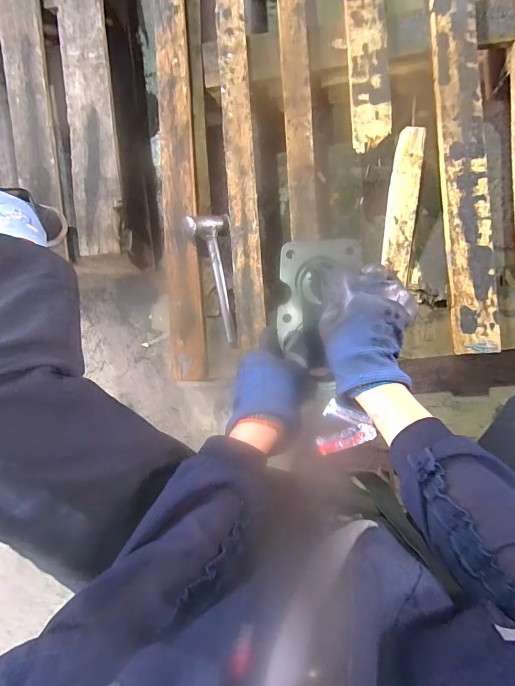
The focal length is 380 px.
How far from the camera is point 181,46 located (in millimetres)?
603

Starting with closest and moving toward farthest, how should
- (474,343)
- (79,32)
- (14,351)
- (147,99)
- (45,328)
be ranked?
(14,351)
(45,328)
(474,343)
(79,32)
(147,99)

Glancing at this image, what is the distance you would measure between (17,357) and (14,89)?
1.839 feet

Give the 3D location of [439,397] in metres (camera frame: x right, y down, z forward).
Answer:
(0.344, 0.103, 0.708)

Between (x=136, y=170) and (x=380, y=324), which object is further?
(x=136, y=170)

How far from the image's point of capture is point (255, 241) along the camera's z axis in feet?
1.921

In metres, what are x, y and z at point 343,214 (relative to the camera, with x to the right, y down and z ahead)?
(0.162, -0.242, 0.704)

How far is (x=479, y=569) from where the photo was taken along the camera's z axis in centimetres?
27.0

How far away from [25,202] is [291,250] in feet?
1.370

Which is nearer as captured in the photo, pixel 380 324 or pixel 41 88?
pixel 380 324

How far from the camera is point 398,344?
14.98 inches

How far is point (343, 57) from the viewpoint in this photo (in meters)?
0.604

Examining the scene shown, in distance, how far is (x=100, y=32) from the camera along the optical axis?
63.0 centimetres

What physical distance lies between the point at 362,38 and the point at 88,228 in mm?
527

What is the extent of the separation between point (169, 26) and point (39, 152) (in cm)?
29.7

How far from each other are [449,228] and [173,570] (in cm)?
57.2

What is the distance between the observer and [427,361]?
70.7cm

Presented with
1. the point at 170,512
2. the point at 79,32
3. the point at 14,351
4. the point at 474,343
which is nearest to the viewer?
the point at 170,512

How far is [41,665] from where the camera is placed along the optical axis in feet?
0.773

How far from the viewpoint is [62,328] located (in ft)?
1.348

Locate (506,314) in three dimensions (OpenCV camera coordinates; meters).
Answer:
(0.378, -0.043, 0.569)

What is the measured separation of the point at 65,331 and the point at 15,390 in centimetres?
10.8

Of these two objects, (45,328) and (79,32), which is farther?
(79,32)
